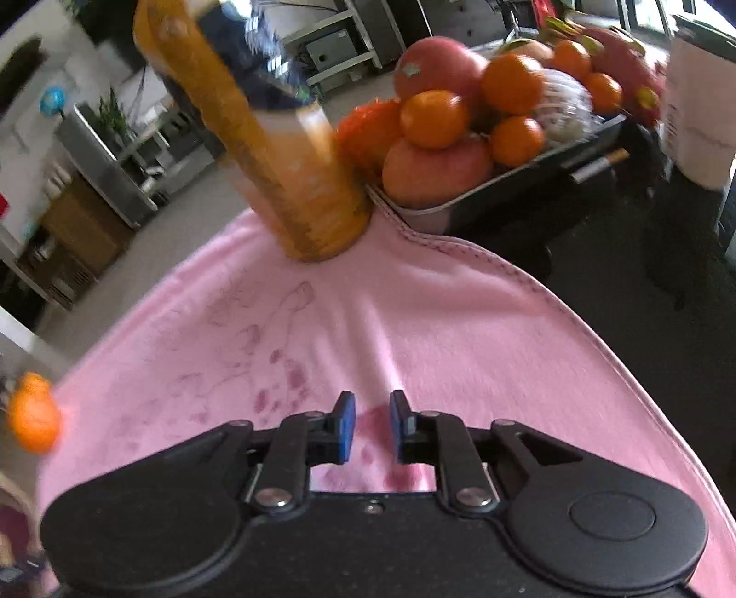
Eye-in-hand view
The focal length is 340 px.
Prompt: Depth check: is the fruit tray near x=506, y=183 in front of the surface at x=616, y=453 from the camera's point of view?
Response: no

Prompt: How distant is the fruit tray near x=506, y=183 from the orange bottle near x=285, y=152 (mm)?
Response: 147 millimetres

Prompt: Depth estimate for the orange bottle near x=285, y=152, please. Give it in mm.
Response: 197 millimetres

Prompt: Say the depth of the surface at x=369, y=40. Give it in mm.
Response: 1421 millimetres

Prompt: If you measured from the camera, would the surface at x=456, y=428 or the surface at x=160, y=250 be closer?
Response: the surface at x=456, y=428

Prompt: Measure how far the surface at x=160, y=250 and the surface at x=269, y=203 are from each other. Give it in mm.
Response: 1546 millimetres

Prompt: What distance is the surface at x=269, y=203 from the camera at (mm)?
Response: 226 millimetres

